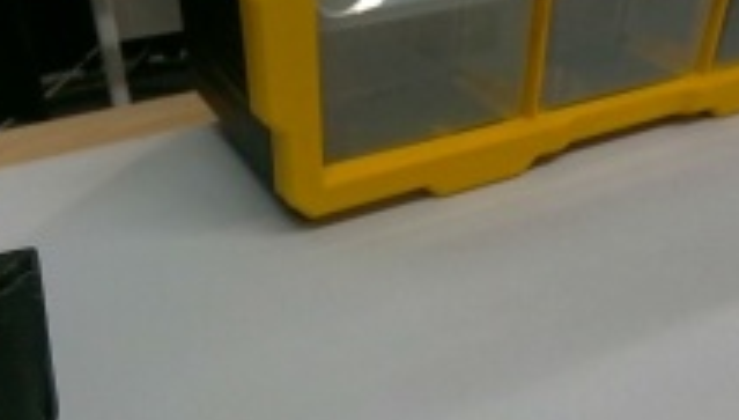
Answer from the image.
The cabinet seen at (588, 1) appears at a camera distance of 15in.
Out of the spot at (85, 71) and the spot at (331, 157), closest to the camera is the spot at (331, 157).
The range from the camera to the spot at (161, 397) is 10in.
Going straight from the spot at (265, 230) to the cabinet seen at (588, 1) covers 8in.
